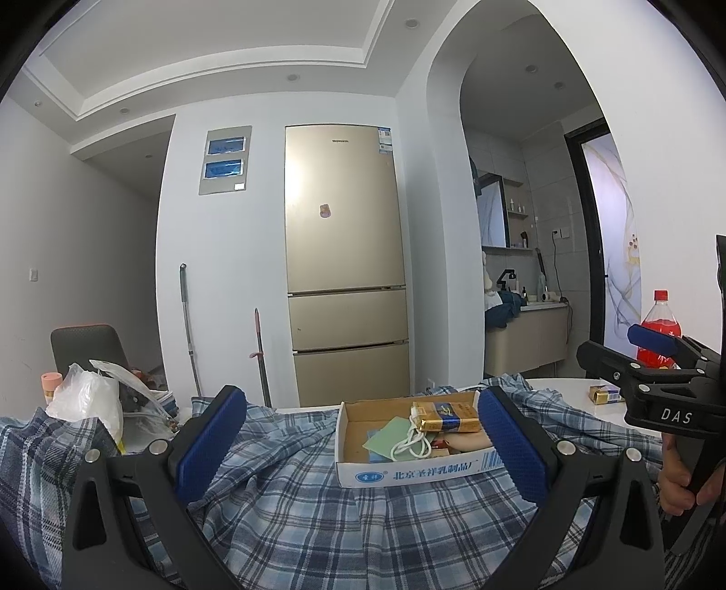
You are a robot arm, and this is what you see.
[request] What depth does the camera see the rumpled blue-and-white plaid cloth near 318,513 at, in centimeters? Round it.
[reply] 24 centimeters.
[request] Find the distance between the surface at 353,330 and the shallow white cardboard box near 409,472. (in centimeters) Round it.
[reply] 96 centimeters.
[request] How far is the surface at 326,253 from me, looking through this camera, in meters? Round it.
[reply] 1.18 meters.
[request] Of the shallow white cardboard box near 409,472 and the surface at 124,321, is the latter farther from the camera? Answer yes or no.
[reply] Yes.
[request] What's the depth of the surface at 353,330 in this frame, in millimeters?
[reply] 1225 millimeters.
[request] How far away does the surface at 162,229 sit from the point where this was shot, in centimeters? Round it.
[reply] 145 centimeters.
